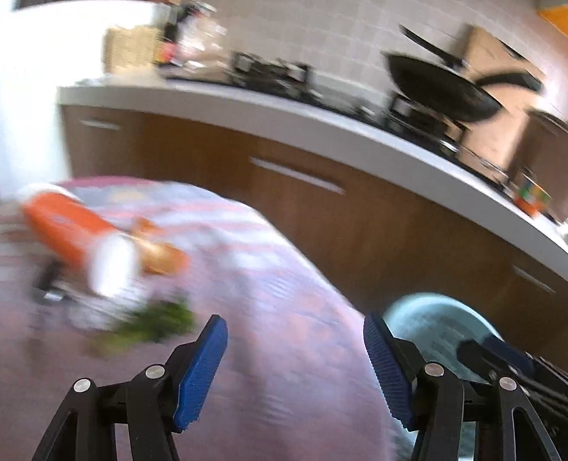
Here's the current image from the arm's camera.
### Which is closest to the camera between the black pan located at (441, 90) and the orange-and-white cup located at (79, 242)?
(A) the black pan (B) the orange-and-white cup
B

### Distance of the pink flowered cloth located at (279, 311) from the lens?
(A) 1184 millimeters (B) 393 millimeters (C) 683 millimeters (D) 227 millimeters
D

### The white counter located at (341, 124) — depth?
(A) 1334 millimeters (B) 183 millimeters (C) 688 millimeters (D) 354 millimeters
D

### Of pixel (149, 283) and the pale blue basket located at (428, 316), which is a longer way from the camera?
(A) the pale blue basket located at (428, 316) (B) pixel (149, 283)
A

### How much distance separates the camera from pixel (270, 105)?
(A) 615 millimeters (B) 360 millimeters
B

